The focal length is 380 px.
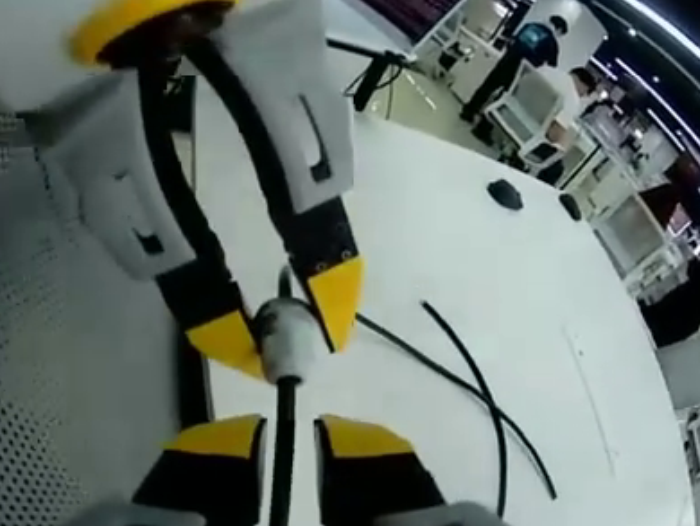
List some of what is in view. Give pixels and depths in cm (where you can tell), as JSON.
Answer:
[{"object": "gland", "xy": [288, 340], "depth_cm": 12.1}, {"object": "cable", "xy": [277, 510]}]

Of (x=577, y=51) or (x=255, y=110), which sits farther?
(x=577, y=51)

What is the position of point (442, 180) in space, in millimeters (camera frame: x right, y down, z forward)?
(165, -143, 645)

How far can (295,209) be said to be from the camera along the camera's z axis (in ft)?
0.355

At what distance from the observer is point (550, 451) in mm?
388

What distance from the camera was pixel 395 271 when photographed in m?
0.433

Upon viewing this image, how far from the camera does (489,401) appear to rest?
0.383m

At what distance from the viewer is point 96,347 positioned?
0.225m

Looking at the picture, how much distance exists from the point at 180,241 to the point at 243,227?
272 mm

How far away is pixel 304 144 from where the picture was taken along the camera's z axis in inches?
3.92

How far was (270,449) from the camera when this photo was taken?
0.810ft

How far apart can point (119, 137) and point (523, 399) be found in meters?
0.481

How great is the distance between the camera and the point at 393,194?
0.533 metres

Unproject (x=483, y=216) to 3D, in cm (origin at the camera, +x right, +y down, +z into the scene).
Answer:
(24.1, -8.1, 64.6)

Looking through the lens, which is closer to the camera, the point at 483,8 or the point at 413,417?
the point at 413,417

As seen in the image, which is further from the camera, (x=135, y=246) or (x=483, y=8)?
(x=483, y=8)

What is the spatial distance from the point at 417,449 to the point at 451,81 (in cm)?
452.6

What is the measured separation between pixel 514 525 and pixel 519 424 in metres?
0.123
